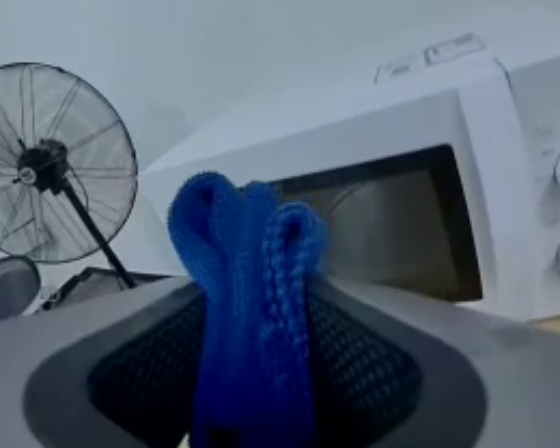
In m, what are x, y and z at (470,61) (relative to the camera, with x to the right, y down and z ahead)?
(0.137, -0.105, 0.193)

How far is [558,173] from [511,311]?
0.508 feet

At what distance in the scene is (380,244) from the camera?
0.29 meters

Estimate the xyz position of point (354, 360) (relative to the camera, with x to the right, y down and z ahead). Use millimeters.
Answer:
(20, 38, 91)

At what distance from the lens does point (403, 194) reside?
24.7 cm

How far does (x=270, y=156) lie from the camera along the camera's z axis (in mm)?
263

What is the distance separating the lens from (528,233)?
20.8 cm

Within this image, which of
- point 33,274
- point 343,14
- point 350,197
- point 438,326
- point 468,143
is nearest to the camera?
point 438,326

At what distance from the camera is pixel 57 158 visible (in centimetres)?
108.4

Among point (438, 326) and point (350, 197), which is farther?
point (350, 197)

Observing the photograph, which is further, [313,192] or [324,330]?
[313,192]

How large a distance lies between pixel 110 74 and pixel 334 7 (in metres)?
1.03

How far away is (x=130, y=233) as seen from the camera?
186.8 cm

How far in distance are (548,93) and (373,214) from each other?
0.15 metres

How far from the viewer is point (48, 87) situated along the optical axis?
97.0 centimetres

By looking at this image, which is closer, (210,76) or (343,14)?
(343,14)

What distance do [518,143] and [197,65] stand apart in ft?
3.61

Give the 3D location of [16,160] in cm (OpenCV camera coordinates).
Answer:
(-101.9, -18.5, 103.6)

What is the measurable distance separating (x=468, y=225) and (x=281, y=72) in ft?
2.81

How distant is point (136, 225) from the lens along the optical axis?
70.42 inches

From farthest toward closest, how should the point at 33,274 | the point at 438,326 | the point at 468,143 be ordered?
1. the point at 468,143
2. the point at 33,274
3. the point at 438,326

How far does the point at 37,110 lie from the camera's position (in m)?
1.00

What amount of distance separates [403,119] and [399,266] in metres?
0.14
